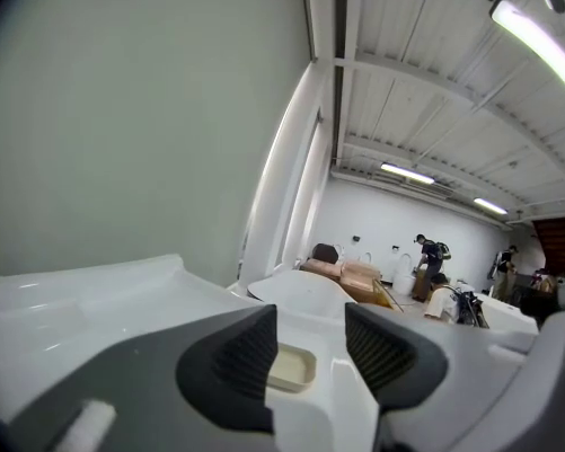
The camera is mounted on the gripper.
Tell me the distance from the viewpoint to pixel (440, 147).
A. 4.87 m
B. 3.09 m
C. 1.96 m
C
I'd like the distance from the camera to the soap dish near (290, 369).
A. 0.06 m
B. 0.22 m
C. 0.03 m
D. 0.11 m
B
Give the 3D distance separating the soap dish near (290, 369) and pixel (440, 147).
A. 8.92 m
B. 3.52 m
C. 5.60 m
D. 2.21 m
B
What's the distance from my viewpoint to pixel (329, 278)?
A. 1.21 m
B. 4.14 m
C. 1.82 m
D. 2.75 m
C
